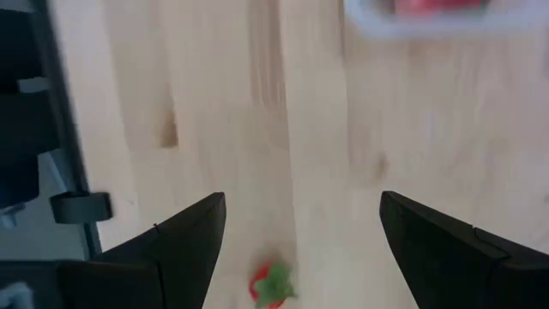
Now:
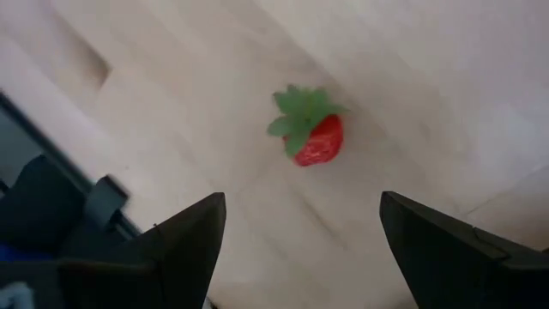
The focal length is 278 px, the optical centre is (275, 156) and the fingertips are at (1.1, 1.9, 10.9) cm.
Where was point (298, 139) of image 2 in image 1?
[264, 300]
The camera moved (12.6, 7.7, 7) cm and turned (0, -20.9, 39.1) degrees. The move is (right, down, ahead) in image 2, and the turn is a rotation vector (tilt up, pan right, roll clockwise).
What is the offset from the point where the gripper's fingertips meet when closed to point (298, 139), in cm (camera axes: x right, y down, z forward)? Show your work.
In image 1: (264, 300)
Lens distortion: small
Without the rotation = (264, 300) rotated by (0, 20.9, -39.1) degrees = (469, 253)
Disparity in x = 469 - 298 = 171 px
Pixels from centre = 469 - 275 = 194 px
Depth = (focal length × move right - pixels from centre × move ahead) / disparity = (278 × 12.6 - 194 × 7) / 171 = (3502.8 - 1358) / 171 = 2144.8 / 171 = 12.5 cm
Right of the camera = (x - centre x) × depth / focal length = (298 - 275) × 12.5 / 278 = 1.0 cm
Down from the camera = (y - centre y) × depth / focal length = (139 - 156) × 12.5 / 278 = -0.8 cm
From the fingertips = (right, down, depth) - fingertips = (1.0, -0.8, 12.5) - (1.1, 1.9, 10.9) = (-0.1, -2.7, 1.6) cm
If I closed now, would that point be between the fingertips? no
